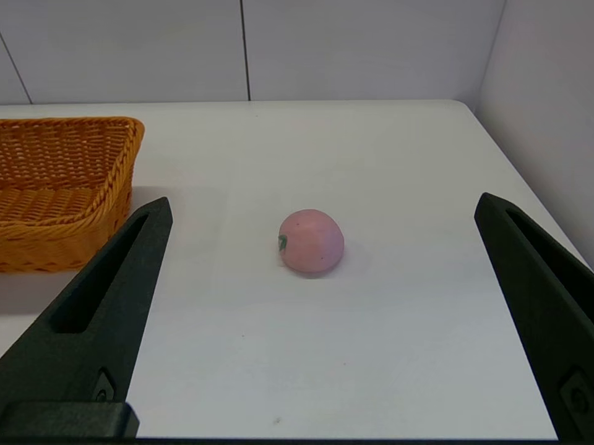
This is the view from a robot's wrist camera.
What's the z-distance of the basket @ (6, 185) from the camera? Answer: 476 millimetres
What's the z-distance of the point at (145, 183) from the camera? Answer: 506 millimetres
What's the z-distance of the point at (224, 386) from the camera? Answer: 288 millimetres
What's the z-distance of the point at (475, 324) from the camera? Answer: 329 millimetres
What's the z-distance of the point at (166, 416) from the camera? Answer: 272 millimetres
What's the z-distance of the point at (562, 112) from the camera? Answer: 473 millimetres
